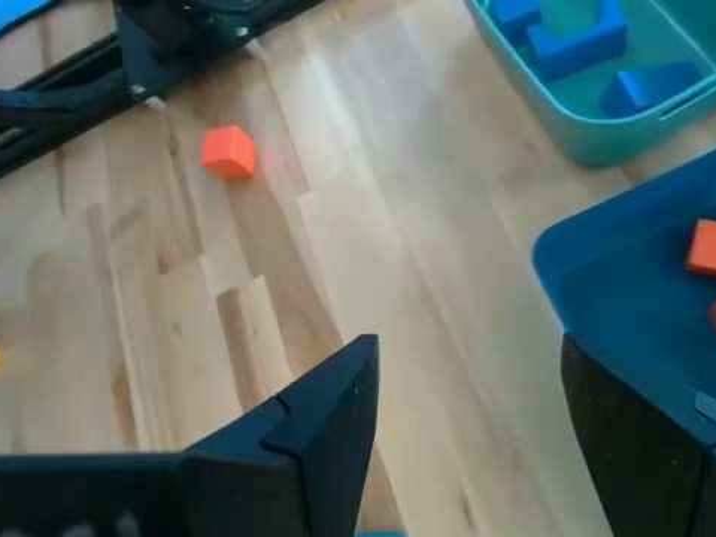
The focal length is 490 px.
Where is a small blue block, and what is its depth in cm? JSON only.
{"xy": [645, 87], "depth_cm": 31.2}
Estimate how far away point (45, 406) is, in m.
0.384
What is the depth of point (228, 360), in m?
0.357
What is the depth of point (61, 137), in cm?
45.6
